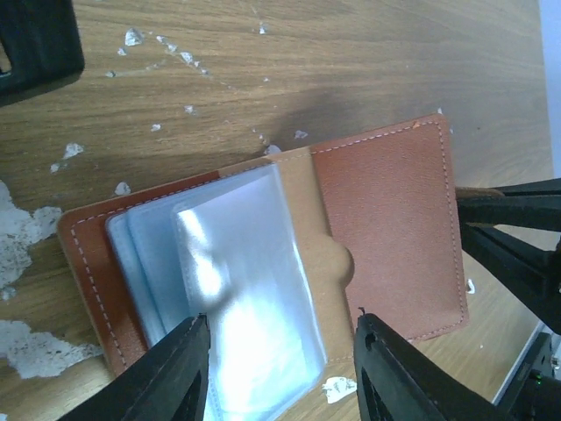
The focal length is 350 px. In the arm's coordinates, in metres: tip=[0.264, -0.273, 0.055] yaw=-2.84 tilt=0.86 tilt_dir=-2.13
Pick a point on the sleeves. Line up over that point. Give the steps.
Sleeves: pixel (237, 281)
Spot straight below the gripper: (233, 322)
Offset right in the image ~ 0.001 m
Offset up in the image ~ 0.013 m
Image right, in the arm's axes = (cos(yaw), sin(yaw)) = (cos(-2.84), sin(-2.84)) = (-0.955, -0.297)
Image up, in the arm's axes = (-sin(yaw), cos(yaw)) = (0.297, -0.955)
Move = offset right * image right + offset up * image up = 0.001 * (-0.955, -0.297) + 0.013 * (0.297, -0.955) = (0.003, -0.013) m
Target = tip + move = (0.264, -0.273) + (0.003, -0.013) = (0.267, -0.286) m
Length of the move = sqrt(0.003**2 + (-0.013)**2) = 0.013 m
Lined up before moving (within 0.02 m)? 0.013 < 0.02, so yes
